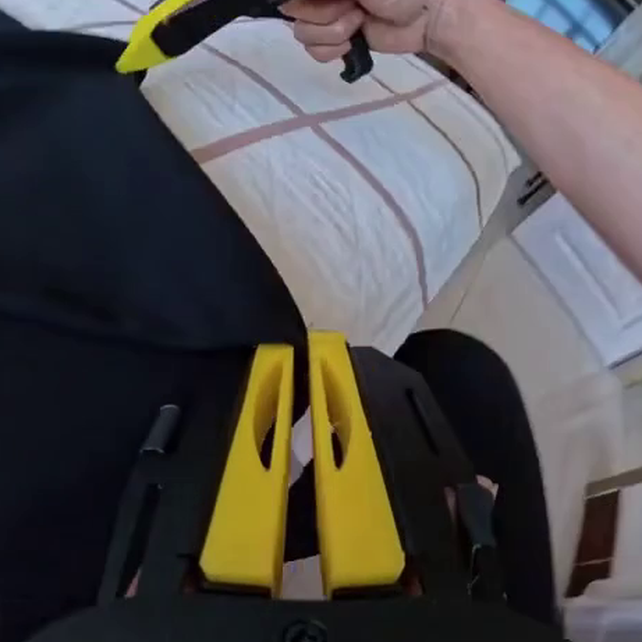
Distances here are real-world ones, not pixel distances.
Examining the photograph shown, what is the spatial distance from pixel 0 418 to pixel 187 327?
0.08 meters

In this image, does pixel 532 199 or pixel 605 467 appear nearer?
pixel 605 467

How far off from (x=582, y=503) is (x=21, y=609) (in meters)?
1.80

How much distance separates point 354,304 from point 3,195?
204mm

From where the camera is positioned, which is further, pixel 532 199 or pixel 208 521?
pixel 532 199

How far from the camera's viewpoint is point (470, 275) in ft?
5.38

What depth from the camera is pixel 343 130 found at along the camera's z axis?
31.1 cm

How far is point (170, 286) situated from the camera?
158mm

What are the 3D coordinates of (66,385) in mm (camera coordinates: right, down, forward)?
(-93, 23, 122)

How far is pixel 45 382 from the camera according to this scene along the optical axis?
11.9cm

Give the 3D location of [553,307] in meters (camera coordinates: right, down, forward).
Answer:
(1.251, -0.085, 1.913)

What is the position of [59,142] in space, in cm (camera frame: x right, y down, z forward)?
(-12.7, -9.1, 15.6)

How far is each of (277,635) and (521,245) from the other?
7.472 ft

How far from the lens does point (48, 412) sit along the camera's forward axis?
0.12 meters

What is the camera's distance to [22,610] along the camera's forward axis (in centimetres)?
8.4

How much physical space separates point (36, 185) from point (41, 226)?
0.02 meters

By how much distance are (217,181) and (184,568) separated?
20.5 centimetres

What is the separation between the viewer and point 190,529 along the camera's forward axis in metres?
0.06

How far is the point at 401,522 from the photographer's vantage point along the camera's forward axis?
0.223 feet

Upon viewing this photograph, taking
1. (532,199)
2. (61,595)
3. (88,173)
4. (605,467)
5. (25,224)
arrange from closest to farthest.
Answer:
(61,595)
(25,224)
(88,173)
(605,467)
(532,199)

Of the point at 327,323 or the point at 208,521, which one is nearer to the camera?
the point at 208,521

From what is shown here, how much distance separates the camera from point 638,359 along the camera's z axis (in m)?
1.81

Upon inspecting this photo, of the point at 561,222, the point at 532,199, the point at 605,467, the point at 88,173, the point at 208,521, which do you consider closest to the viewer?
the point at 208,521
